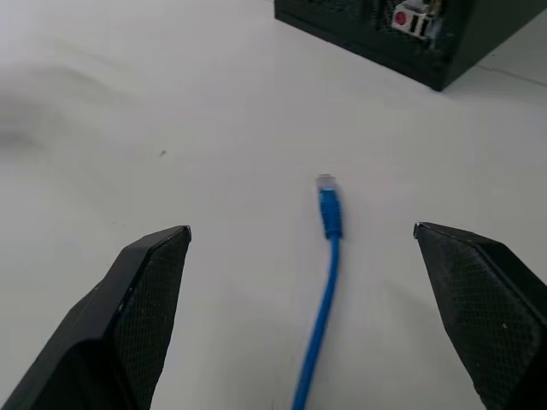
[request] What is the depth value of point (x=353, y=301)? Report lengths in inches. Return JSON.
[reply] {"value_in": 5.8}
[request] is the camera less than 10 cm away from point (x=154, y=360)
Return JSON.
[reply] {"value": true}
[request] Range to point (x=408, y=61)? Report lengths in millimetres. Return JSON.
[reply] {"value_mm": 260}
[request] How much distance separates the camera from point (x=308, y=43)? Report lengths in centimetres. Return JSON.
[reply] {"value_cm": 31.0}
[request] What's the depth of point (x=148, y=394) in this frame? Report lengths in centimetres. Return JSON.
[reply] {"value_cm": 7.0}
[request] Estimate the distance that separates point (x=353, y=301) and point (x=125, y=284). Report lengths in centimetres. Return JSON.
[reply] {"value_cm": 10.8}
